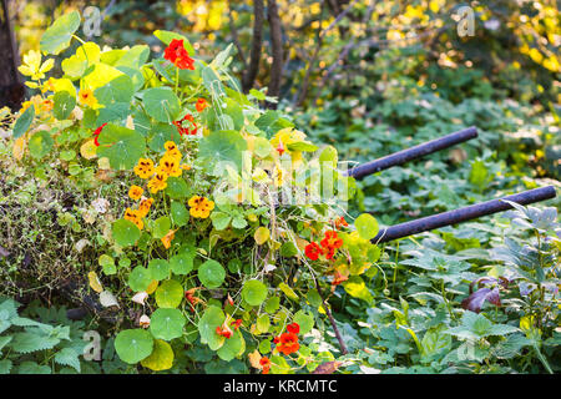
[request] Does the broad green leaf at pixel (121,146) measure less than 5.1 cm from side to side?
[reply] No.
[request] farther from camera: the nasturtium plant at pixel (196,202) or the black handle grip at pixel (463,215)?
[reply] black handle grip
[request] Depth of the broad green leaf at pixel (121,146) from the viewer in centimetres? Round it. Number only.
[reply] 126
